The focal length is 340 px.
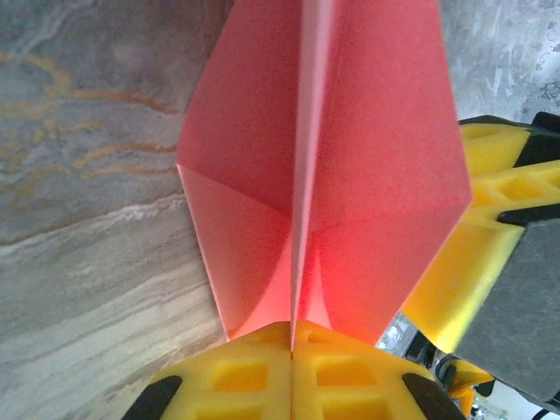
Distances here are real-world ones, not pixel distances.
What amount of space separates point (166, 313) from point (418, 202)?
2.19 inches

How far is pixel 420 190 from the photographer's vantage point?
62 millimetres

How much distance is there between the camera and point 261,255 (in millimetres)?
75

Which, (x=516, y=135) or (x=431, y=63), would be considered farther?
(x=516, y=135)

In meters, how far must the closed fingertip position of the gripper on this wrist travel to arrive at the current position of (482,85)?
0.233

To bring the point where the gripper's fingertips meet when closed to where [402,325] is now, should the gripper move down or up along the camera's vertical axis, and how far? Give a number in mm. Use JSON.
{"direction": "down", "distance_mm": 53}

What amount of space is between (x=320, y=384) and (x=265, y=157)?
4.7cm

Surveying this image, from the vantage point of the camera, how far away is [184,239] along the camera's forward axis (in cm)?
7.1

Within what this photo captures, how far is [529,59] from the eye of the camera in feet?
1.226

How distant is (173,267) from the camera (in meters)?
0.071

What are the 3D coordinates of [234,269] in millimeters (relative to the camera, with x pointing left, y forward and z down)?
(11, 77, 13)

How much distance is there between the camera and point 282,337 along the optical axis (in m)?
0.078

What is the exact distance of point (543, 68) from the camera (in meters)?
0.479

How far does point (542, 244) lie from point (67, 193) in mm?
85

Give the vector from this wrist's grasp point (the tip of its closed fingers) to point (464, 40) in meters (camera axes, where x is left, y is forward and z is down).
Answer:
(-0.092, 0.083, -0.123)

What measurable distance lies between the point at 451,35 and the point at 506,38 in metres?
0.132

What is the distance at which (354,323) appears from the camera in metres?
0.087

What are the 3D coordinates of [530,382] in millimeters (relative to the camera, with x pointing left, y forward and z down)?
(-61, 84, 43)

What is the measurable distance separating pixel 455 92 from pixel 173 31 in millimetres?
180

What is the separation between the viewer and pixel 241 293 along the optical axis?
3.18 inches

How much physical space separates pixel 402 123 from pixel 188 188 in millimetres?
42

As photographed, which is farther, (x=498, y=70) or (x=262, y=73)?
(x=498, y=70)

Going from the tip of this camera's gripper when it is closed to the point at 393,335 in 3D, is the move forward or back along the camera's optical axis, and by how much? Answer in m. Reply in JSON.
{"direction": "forward", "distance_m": 0.155}

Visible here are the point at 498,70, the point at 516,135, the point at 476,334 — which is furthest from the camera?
the point at 498,70

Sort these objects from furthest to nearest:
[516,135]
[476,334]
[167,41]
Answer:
[516,135], [476,334], [167,41]

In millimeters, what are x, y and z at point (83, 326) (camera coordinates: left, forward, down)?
(35, 59, 20)
